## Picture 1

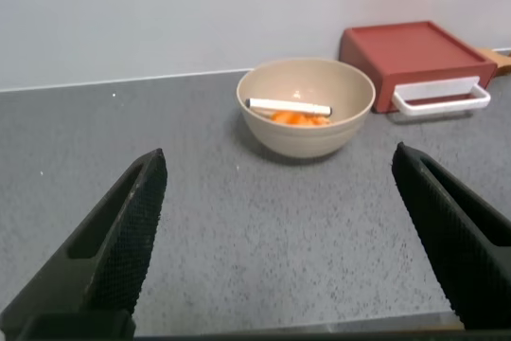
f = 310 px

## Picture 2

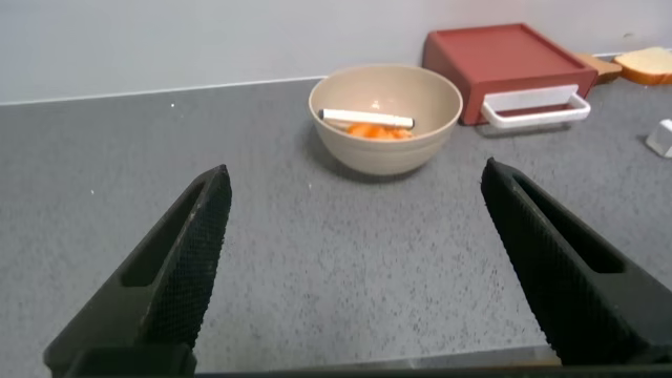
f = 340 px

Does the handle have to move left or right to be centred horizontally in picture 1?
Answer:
left
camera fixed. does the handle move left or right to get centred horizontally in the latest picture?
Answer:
left
